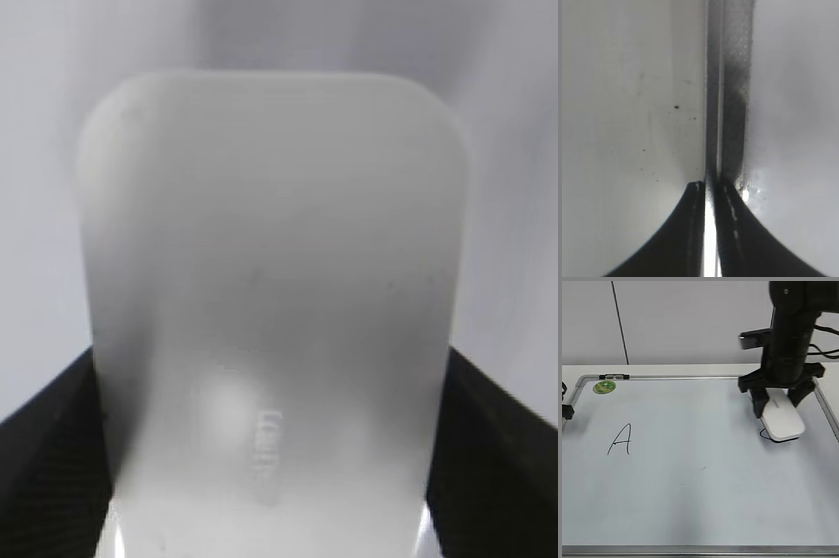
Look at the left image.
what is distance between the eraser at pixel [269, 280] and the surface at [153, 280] 0.020 metres.
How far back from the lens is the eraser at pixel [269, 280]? 0.097 metres.
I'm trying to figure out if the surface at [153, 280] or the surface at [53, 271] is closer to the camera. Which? The surface at [153, 280].
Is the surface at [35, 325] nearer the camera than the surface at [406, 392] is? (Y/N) N.
